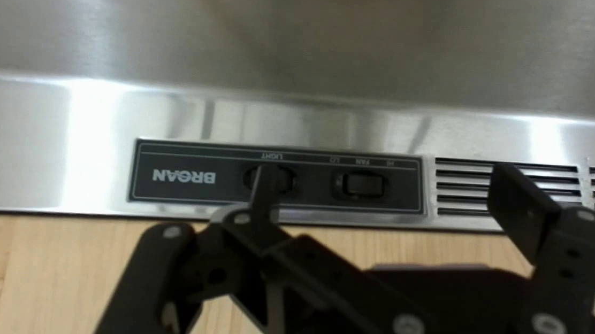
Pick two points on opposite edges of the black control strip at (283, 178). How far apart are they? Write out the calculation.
Physical span ≈ 14.4 cm
Edges: (133, 170), (422, 187)
Apparent span = sqrt((422 - 133)^2 + (187 - 170)^2) = 289 px
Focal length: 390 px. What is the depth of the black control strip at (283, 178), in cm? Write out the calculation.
Distance = focal length * physical span / apparent span = 390 * 14.4 / 289 = 19.4 cm
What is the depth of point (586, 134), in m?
0.223
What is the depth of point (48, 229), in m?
0.180
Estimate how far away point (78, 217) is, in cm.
18.3
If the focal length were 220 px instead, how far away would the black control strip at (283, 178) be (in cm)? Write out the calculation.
Distance = focal length * physical span / apparent span = 220 * 14.4 / 289 = 11.0 cm
